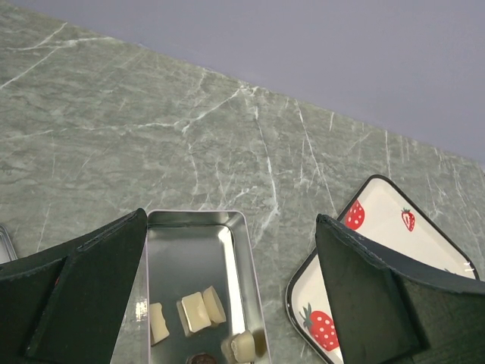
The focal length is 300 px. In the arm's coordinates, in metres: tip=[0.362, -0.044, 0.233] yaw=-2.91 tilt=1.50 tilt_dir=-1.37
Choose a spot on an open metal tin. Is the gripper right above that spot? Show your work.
Open metal tin: at (246, 258)
Where the gripper would land: (160, 303)
Offset right in the image: about 0.090 m
Offset up in the image: about 0.057 m
Image right, in the arm's axes = (cos(yaw), sin(yaw)) = (cos(-2.91), sin(-2.91)) = (-0.973, -0.230)
Image up, in the arm's axes = (-sin(yaw), cos(yaw)) = (0.230, -0.973)
Move = offset right * image right + offset up * image up = 0.090 * (-0.973, -0.230) + 0.057 * (0.230, -0.973) = (-0.074, -0.076) m
New position = tip + move = (0.362, -0.044) + (-0.074, -0.076) = (0.288, -0.120) m
Distance to move = sqrt((-0.074)^2 + (-0.076)^2) = 0.106 m
Lined up (within 0.02 m)? 0.106 >= 0.02, so no
